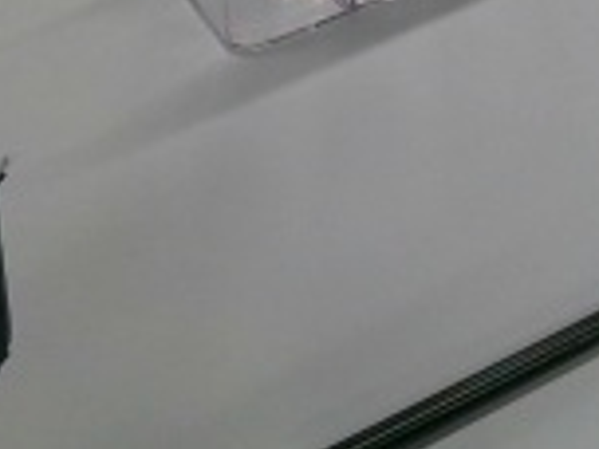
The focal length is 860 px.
point (21,384) observed depth: 20 centimetres
point (254,289) distance from lens: 21 centimetres
point (569,147) depth: 24 centimetres
depth to point (84,293): 21 centimetres
